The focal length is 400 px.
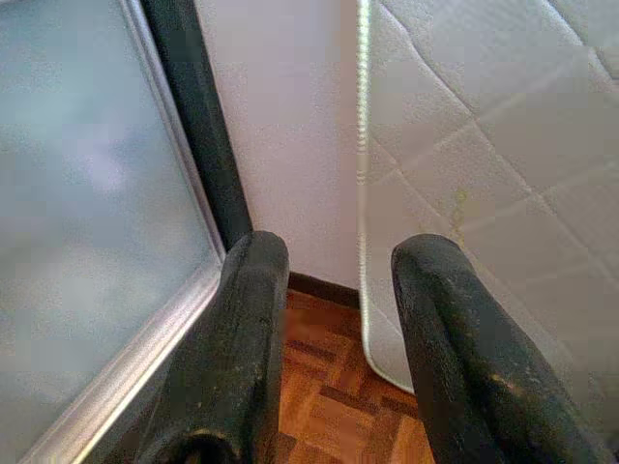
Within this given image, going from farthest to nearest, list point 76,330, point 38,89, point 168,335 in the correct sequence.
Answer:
1. point 168,335
2. point 76,330
3. point 38,89

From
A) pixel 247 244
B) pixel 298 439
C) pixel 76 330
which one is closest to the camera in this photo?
pixel 247 244

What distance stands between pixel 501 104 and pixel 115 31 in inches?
21.75

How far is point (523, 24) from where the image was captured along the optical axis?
0.33m

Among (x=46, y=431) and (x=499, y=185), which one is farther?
(x=46, y=431)

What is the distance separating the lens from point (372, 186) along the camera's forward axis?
0.51m

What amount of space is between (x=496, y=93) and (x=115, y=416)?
775 mm

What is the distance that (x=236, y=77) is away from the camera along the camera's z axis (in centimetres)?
66.4

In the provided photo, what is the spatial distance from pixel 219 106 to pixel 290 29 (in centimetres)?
22.1

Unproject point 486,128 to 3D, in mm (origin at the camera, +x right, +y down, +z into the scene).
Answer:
(178, -103, 400)

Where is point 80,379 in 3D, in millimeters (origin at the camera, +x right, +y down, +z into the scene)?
(-411, 268, 698)

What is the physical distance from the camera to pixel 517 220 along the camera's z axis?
448 mm

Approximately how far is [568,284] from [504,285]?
7.1 cm

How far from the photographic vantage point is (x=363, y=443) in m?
0.72

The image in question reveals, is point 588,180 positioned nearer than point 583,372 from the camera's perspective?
Yes

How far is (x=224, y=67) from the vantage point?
0.66 meters

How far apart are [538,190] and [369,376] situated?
53.9cm

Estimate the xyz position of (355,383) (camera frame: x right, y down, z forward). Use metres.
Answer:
(0.089, 0.315, 0.804)

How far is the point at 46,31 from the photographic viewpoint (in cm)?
50.6

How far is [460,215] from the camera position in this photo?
47.7cm

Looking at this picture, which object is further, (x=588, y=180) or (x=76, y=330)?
(x=76, y=330)

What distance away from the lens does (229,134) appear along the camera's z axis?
763 millimetres

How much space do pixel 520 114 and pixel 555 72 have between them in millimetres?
45
